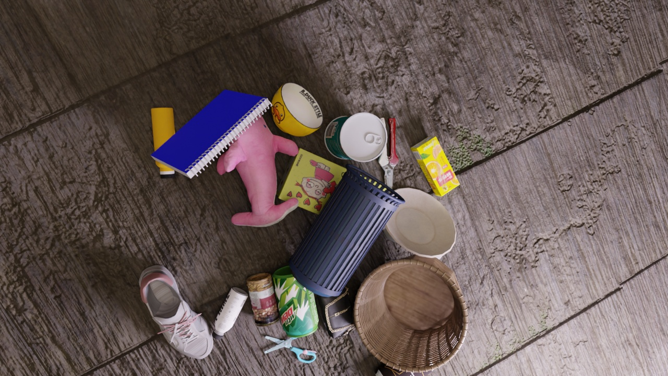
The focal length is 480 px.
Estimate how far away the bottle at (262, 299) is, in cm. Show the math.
Endpoints: (257, 273), (267, 325)
Actual size: about 11.8 cm
Size in the image = sqrt((267 - 257)^2 + (325 - 273)^2) = 53 px
Distance = focal length * actual size / size in the image = 480 * 11.8 / 53 = 106.9 cm
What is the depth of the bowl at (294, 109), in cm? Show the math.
Endpoints: (296, 83), (296, 136)
Actual size: about 11.3 cm
Size in the image = 136 - 83 = 53 px
Distance = focal length * actual size / size in the image = 480 * 11.3 / 53 = 102.3 cm
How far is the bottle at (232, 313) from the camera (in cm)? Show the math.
Endpoints: (241, 288), (215, 339)
Actual size: about 12.5 cm
Size in the image = sqrt((241 - 215)^2 + (339 - 288)^2) = 57 px
Distance = focal length * actual size / size in the image = 480 * 12.5 / 57 = 105.3 cm
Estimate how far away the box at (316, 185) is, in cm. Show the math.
Endpoints: (322, 157), (299, 207)
Actual size: about 12.3 cm
Size in the image = sqrt((322 - 299)^2 + (207 - 157)^2) = 55 px
Distance = focal length * actual size / size in the image = 480 * 12.3 / 55 = 107.3 cm
